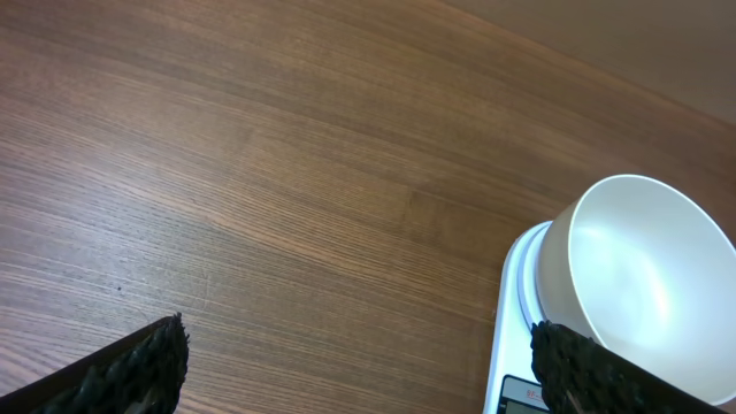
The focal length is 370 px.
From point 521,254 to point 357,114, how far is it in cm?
21.0

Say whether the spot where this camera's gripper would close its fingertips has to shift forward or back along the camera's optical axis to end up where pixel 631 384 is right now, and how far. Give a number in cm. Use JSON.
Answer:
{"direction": "back", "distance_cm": 3.0}

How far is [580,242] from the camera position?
1.101ft

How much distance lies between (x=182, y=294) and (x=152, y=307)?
22 mm

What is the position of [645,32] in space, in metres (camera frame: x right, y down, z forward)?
(0.337, -0.213, 0.448)

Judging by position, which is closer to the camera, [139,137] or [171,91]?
[139,137]

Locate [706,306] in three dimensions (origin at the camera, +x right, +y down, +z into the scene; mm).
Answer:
(274, 80, 299)

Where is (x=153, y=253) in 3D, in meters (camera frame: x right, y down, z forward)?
(-0.168, 0.036, 0.290)

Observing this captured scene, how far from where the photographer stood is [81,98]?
1.058 feet

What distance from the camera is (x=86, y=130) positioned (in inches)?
12.34

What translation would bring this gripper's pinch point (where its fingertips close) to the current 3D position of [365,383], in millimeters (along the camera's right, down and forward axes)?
(-2, 104, 197)

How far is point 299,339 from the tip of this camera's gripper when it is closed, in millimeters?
216

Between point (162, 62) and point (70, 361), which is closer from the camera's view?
point (70, 361)

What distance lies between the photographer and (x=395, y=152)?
0.378 m

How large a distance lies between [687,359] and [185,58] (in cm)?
50.7

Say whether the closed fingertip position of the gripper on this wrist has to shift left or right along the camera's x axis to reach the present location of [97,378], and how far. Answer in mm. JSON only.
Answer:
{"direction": "left", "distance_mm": 47}

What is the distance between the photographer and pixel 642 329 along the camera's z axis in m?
0.319

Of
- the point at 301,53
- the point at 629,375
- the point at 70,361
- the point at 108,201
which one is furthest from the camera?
the point at 301,53

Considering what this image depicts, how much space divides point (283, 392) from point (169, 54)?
32.5 centimetres

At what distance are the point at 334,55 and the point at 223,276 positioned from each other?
10.17 inches

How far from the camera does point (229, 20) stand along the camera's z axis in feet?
1.282

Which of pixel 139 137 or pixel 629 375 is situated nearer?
pixel 629 375

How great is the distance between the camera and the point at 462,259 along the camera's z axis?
0.352 m

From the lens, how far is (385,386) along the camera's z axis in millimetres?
295

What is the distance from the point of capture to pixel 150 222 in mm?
298

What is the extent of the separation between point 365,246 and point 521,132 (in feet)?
0.776

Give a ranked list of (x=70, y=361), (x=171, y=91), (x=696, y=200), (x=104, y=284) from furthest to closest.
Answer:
1. (x=696, y=200)
2. (x=171, y=91)
3. (x=104, y=284)
4. (x=70, y=361)
